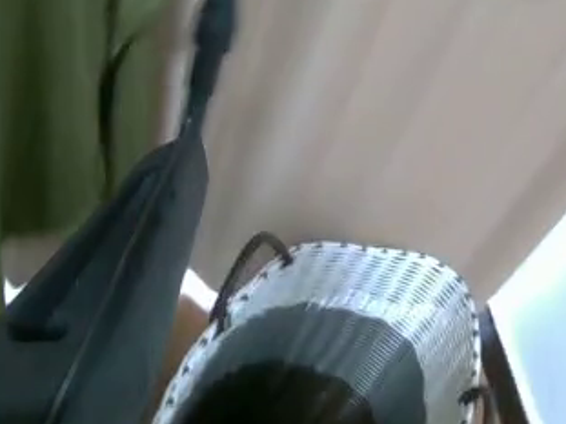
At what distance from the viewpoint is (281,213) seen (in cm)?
106.6

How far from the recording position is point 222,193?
3.350 feet

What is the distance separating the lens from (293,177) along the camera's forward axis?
996 mm

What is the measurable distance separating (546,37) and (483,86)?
0.120 metres

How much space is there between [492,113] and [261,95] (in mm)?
382

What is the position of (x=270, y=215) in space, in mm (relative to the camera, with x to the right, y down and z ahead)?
(-18, 7, 1067)

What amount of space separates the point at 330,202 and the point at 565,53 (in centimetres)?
46.8

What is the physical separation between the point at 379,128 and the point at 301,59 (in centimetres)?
19.1

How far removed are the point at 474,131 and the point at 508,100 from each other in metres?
0.079

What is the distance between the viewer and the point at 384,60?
82.8 cm

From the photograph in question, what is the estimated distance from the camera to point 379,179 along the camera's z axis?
1024mm

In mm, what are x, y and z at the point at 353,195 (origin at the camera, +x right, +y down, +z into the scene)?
(130, -28, 1046)

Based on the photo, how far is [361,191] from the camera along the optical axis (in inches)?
41.14

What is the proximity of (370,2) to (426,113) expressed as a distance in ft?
0.762

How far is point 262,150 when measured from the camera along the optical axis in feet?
3.093

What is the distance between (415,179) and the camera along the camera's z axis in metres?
1.037

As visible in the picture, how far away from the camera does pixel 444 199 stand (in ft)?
3.572

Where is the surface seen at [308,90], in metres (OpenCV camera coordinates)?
(0.040, -0.177, 0.858)
